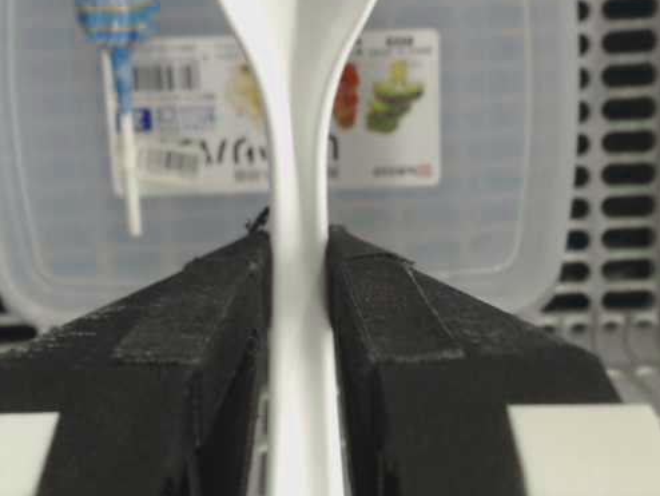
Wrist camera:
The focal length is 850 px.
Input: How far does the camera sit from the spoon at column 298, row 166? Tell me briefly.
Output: In camera coordinates, the spoon at column 298, row 166 has a depth of 16.1 cm.
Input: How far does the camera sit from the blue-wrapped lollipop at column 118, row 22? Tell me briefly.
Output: In camera coordinates, the blue-wrapped lollipop at column 118, row 22 has a depth of 26.0 cm.
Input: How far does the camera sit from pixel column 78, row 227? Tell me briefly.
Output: In camera coordinates, pixel column 78, row 227 has a depth of 29.8 cm.
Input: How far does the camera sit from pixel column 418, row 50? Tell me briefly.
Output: In camera coordinates, pixel column 418, row 50 has a depth of 29.1 cm.
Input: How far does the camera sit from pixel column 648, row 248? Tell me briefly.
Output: In camera coordinates, pixel column 648, row 248 has a depth of 39.2 cm.
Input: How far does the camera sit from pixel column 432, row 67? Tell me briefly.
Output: In camera coordinates, pixel column 432, row 67 has a depth of 29.2 cm.
